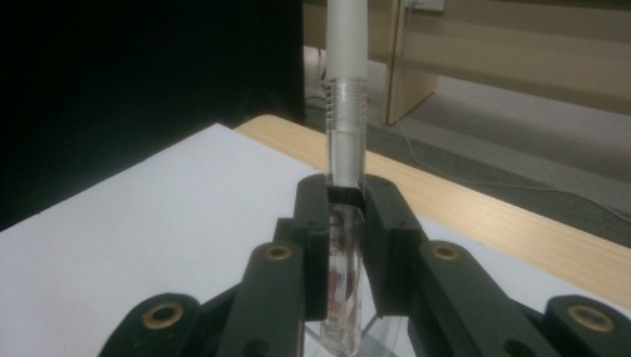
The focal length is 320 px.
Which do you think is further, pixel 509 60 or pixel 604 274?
pixel 509 60

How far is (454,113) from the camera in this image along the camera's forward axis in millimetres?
1914

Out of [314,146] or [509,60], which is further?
[509,60]

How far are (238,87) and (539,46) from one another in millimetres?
1132

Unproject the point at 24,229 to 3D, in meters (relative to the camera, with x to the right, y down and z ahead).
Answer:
(-0.303, 0.054, 0.335)

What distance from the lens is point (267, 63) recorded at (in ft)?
3.75

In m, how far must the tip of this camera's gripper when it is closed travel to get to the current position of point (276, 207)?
0.24

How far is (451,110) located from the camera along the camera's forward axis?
1.95 metres

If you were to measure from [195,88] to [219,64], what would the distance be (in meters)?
0.12

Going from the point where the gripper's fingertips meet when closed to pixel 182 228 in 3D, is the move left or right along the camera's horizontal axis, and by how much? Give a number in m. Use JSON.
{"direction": "left", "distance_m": 0.144}

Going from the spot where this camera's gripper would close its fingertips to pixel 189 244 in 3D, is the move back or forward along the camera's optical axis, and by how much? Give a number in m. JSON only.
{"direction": "forward", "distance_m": 0.200}

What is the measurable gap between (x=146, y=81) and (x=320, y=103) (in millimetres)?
1372

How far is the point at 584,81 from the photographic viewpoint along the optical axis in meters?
1.21

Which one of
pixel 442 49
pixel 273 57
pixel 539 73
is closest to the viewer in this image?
pixel 273 57

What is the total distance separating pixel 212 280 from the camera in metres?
0.28

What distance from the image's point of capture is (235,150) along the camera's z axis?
17.22 inches

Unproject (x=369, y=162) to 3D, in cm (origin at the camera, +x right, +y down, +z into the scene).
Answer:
(7.4, -2.1, 43.8)

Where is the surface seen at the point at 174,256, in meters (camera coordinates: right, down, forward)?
(-0.131, 0.073, 0.302)

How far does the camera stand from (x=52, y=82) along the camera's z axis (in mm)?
574

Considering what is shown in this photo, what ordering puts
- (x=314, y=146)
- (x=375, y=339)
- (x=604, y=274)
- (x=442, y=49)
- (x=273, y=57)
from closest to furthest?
(x=375, y=339) < (x=604, y=274) < (x=314, y=146) < (x=273, y=57) < (x=442, y=49)

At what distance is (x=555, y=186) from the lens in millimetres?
1391

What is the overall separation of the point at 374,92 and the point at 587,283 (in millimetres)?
1970

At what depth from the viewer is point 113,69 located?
66.8 centimetres

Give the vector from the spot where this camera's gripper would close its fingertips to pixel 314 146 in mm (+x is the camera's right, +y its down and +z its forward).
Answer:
(-9, -53, 361)

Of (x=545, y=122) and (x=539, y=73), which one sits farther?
(x=545, y=122)

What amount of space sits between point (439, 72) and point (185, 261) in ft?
4.83

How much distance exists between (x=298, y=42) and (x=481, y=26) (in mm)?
731
